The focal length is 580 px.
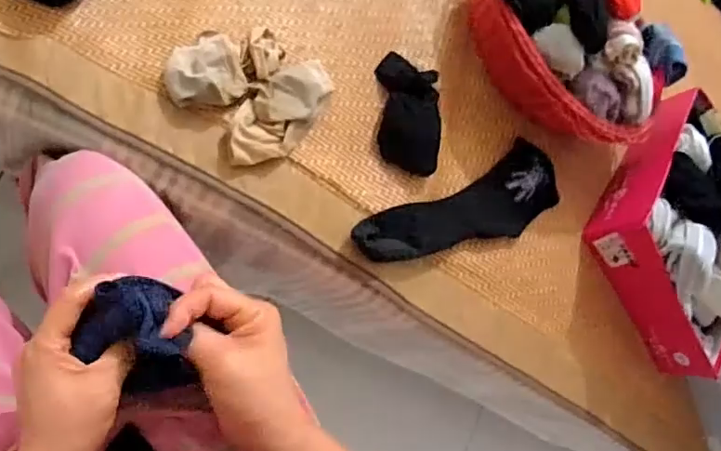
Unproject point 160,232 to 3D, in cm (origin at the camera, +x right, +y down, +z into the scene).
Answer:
(-15.7, 0.4, 43.4)

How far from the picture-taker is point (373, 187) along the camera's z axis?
554mm

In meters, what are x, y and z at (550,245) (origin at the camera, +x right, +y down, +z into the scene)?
(0.222, 0.015, 0.639)

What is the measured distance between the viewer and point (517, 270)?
61.0cm

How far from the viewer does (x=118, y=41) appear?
47.2 centimetres

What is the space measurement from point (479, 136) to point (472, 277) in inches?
6.10

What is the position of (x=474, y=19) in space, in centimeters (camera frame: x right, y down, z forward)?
(14.9, -24.3, 64.8)

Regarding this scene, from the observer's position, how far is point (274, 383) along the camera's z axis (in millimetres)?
331

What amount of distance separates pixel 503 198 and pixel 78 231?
1.422 ft

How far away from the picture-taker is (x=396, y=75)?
563 mm

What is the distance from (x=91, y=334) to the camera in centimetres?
31.9

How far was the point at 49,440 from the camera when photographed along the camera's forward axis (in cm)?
29.1

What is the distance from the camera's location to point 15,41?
1.383 feet

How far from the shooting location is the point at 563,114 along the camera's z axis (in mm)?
590
